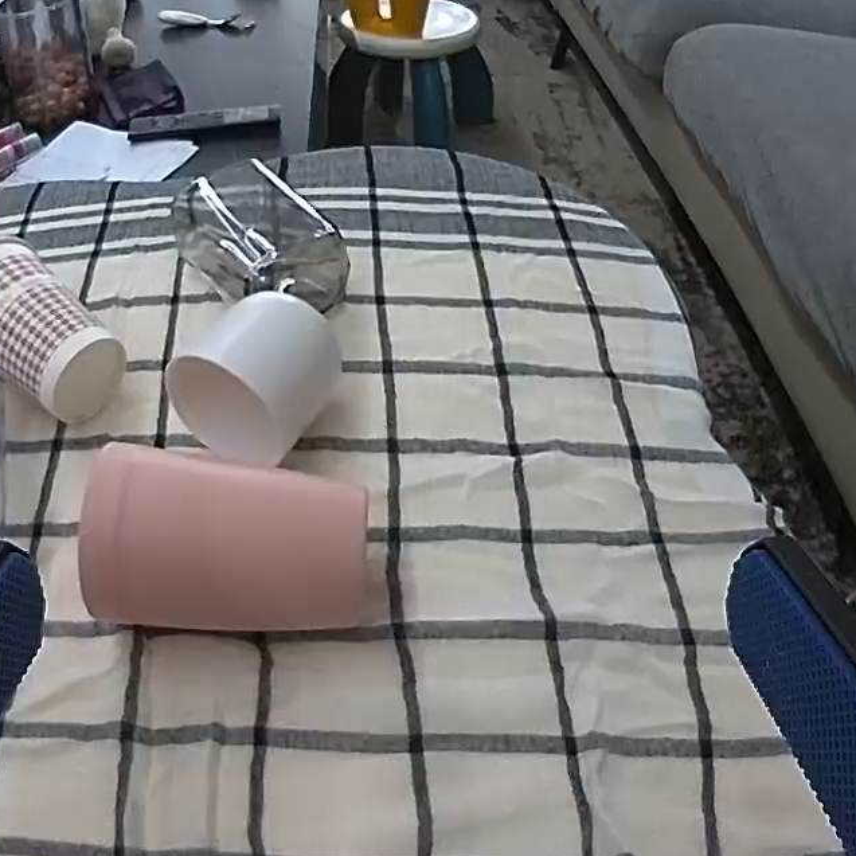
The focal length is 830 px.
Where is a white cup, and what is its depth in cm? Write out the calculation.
Pixel: (255, 375)
Opposite edges: (202, 332), (314, 423)
Apparent size = √((314 - 202)² + (423 - 332)²) = 144 px
Real size ≈ 6.5 cm
Distance from the camera = focal length · real size / apparent size = 830 · 6.5 / 144 = 37.5 cm
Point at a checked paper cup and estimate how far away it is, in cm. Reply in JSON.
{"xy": [31, 311], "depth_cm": 39.2}
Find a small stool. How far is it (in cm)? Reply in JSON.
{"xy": [407, 46], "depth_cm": 139.8}
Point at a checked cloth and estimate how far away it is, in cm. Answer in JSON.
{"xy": [374, 798], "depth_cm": 26.8}
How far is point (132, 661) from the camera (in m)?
0.309
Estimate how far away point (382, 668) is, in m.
0.311
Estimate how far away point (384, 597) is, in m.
0.337
